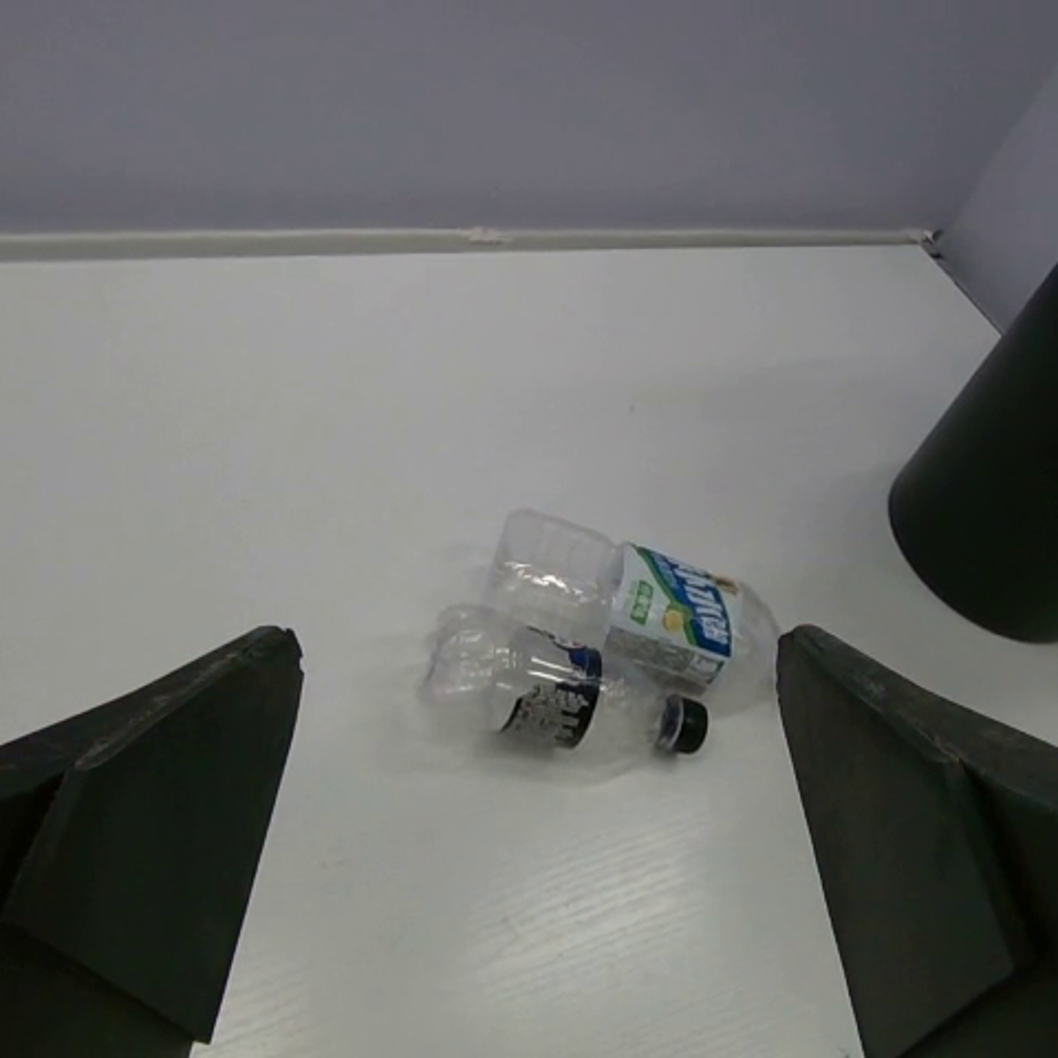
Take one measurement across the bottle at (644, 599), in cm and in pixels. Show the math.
Real span: about 6.3 cm
Opposite edges: (617, 658), (665, 556)
Span in pixels = sqrt((665 - 617)^2 + (658 - 556)^2) = 113 px
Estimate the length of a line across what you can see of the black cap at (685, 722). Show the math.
Real span: about 2.9 cm
Opposite edges: (680, 753), (689, 699)
Span in pixels = sqrt((689 - 680)^2 + (753 - 699)^2) = 55 px
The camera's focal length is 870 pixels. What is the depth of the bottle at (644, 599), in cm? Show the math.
Depth = focal length * real span / span in pixels = 870 * 6.3 / 113 = 48.5 cm
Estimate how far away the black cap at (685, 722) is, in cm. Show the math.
Depth = focal length * real span / span in pixels = 870 * 2.9 / 55 = 45.9 cm
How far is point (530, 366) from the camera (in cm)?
64.9
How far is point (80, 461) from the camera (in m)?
0.500
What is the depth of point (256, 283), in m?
0.631
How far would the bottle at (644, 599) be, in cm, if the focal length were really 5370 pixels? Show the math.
Depth = focal length * real span / span in pixels = 5370 * 6.3 / 113 = 299.4 cm
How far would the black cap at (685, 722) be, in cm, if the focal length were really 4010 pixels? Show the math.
Depth = focal length * real span / span in pixels = 4010 * 2.9 / 55 = 211.4 cm
